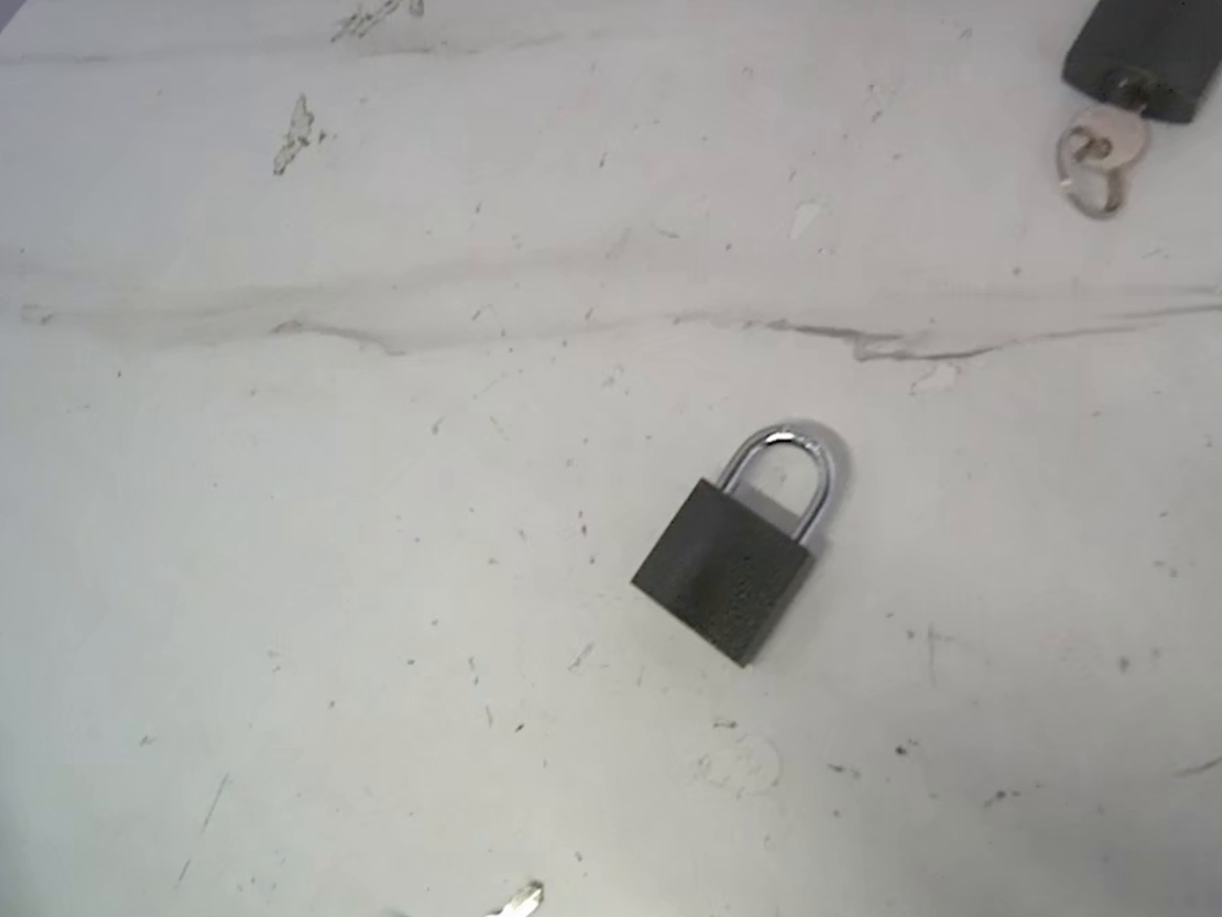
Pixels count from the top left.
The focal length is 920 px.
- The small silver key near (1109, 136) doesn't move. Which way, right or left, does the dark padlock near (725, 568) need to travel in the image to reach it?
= right
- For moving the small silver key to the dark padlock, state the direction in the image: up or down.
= down
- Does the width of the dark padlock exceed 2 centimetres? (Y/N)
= Y
